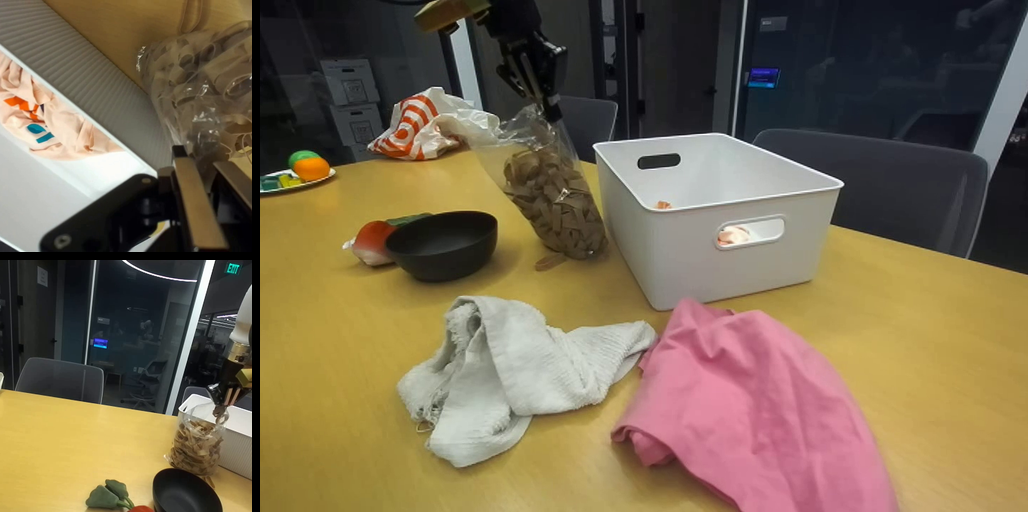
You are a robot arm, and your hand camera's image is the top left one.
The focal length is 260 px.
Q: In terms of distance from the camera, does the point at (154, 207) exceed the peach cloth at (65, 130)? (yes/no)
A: no
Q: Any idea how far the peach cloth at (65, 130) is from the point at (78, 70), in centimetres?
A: 12.9 centimetres
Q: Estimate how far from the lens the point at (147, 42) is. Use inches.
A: 14.5 inches
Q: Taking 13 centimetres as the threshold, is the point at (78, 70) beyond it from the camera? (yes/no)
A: yes
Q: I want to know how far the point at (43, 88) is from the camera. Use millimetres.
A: 367 millimetres
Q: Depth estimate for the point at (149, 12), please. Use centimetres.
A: 34.6 centimetres
